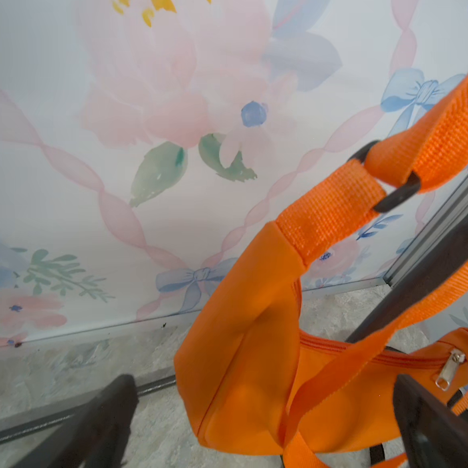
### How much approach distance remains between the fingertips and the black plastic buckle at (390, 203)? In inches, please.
1.0 in

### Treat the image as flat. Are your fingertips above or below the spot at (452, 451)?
Above

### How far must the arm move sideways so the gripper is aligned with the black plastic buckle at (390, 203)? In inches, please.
Right 1.7 in

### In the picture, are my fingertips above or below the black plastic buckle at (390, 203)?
Below

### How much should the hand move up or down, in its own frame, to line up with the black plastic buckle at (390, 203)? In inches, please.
Up 2.1 in

